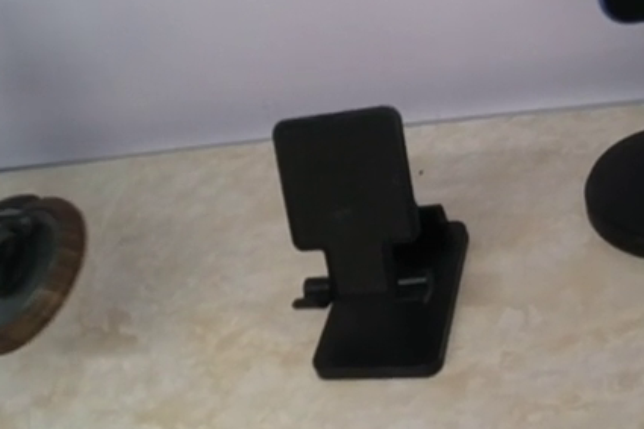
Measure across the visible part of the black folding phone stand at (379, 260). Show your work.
Actual span ~ 13.4 cm
Edges: (361, 109), (394, 375)
Span in the image = sqrt((394 - 361)**2 + (375 - 109)**2) = 268 px
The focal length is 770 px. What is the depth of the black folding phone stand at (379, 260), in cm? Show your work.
Depth = focal length * actual span / span in the image = 770 * 13.4 / 268 = 38.5 cm
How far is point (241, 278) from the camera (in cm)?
48.7
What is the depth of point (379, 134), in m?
0.36
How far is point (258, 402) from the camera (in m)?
0.40
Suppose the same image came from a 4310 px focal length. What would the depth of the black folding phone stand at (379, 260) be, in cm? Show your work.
Depth = focal length * actual span / span in the image = 4310 * 13.4 / 268 = 215.5 cm
